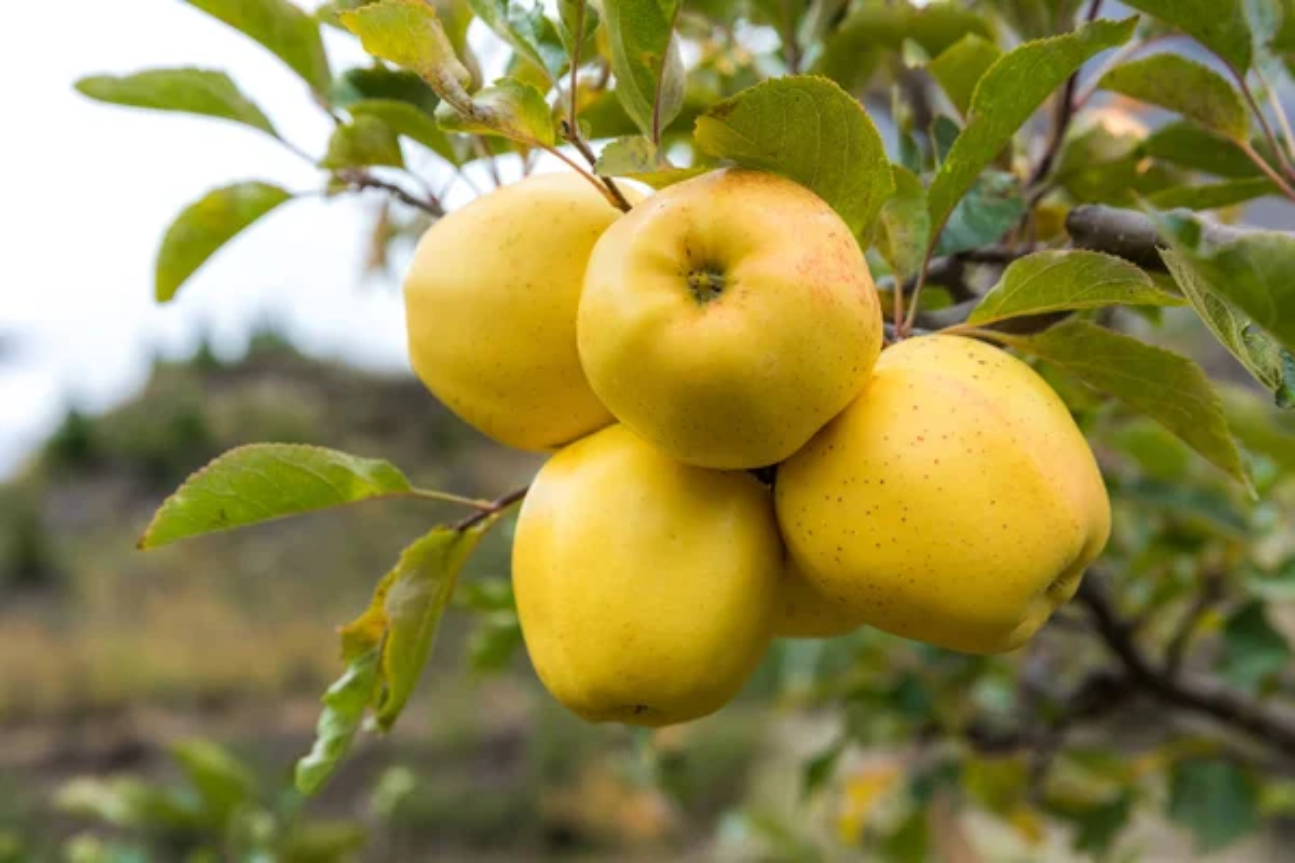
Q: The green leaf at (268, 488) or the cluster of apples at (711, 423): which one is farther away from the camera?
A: The green leaf
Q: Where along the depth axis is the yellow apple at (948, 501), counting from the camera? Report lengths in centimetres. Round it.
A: 38 cm
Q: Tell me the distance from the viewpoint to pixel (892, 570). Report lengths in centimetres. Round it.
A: 38 cm
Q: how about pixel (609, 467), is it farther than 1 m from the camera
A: No
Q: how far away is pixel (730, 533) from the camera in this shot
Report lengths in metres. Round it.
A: 0.40 m
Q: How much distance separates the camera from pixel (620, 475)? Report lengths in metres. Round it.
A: 0.40 m
